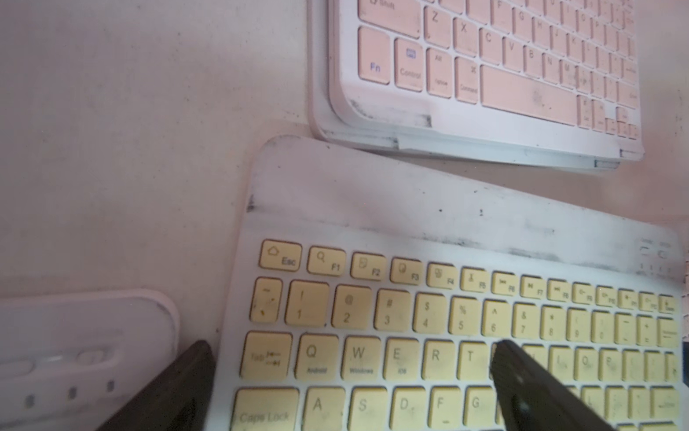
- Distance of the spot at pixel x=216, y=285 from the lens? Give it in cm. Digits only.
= 10.2
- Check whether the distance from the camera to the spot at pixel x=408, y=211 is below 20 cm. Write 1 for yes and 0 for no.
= 1
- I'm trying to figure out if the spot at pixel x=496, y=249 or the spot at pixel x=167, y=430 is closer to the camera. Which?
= spot at pixel x=167, y=430
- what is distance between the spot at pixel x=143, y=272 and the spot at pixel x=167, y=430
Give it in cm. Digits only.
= 4.1
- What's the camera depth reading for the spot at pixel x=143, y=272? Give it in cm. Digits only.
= 9.4
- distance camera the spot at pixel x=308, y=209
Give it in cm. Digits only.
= 10.7
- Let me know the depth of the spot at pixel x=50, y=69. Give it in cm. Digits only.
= 8.2
